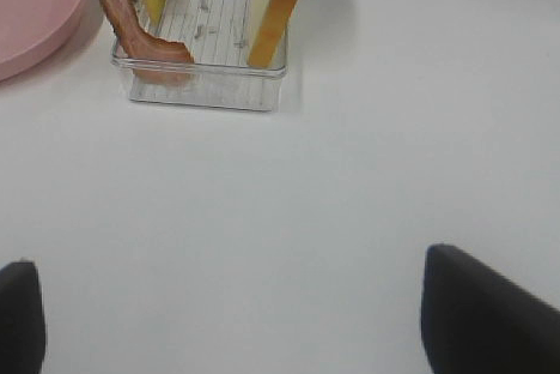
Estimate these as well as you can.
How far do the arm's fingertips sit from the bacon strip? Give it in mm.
around 363 millimeters

